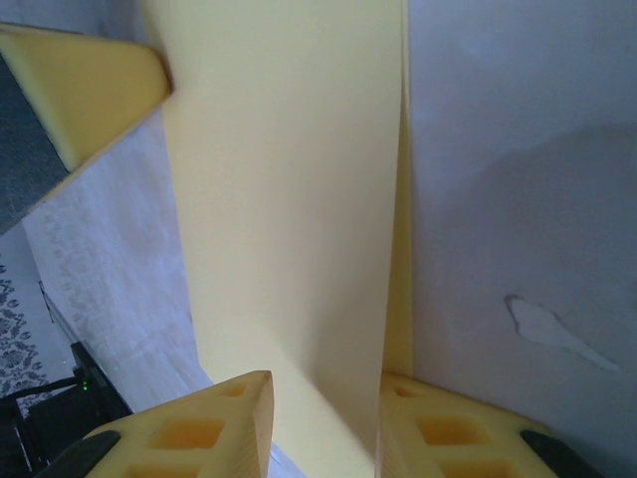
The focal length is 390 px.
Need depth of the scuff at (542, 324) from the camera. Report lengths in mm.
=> 60 mm or so.
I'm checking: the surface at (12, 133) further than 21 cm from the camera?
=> No
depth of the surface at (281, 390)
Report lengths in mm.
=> Approximately 128 mm.
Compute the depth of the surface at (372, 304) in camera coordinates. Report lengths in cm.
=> It's 8.6 cm away.
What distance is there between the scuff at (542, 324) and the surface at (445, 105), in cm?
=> 3.7 cm or so.
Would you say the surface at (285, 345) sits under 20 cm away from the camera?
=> Yes
